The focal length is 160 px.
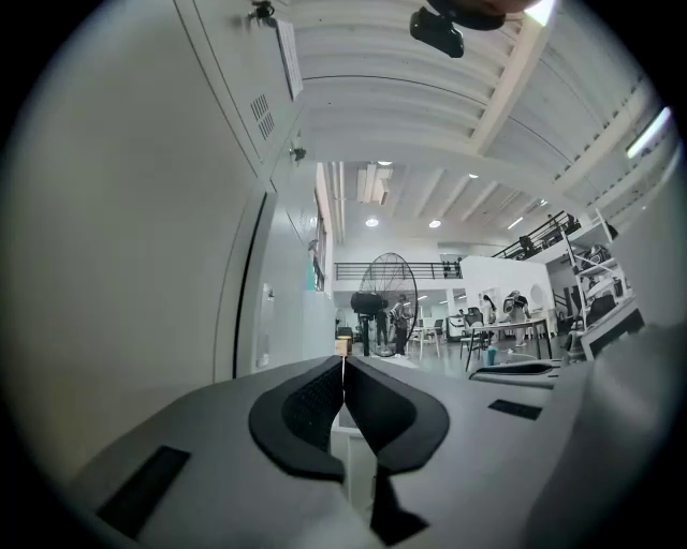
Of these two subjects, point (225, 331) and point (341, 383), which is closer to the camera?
point (341, 383)

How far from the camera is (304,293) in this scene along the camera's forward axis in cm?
49.3

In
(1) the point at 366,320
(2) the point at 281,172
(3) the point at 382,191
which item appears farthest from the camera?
(3) the point at 382,191

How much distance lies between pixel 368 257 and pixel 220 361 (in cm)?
643.1

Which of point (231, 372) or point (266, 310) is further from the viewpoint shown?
point (266, 310)

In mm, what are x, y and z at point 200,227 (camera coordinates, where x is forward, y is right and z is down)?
(114, -128, -42)

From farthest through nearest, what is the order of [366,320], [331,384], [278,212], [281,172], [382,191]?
1. [382,191]
2. [366,320]
3. [281,172]
4. [278,212]
5. [331,384]

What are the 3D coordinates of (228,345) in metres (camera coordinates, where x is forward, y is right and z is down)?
(0.147, -0.126, 0.078)

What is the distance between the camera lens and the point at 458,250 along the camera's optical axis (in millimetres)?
6016

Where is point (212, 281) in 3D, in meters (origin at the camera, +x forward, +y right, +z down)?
(0.132, -0.128, 0.007)

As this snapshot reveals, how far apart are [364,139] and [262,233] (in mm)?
1515

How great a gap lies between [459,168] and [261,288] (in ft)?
6.724

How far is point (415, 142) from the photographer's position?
1.146 meters

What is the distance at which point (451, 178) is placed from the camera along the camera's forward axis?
3.942m

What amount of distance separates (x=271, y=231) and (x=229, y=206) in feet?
0.244

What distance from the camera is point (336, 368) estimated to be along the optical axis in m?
0.097

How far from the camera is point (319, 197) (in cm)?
447.2

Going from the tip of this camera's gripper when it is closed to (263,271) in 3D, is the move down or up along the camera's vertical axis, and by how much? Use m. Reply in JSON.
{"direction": "up", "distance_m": 0.057}

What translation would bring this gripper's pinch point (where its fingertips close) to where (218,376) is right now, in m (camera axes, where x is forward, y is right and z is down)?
(0.014, -0.135, 0.051)

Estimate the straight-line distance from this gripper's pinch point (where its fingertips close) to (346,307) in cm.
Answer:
626.8

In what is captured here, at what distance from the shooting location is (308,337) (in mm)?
462

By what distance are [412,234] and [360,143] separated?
18.451 feet

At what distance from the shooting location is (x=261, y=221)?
21.7cm

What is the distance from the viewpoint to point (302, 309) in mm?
460

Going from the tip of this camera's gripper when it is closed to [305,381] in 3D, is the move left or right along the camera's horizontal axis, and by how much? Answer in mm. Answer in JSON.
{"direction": "left", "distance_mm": 27}

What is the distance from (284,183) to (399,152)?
1474mm

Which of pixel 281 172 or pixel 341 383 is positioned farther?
pixel 281 172
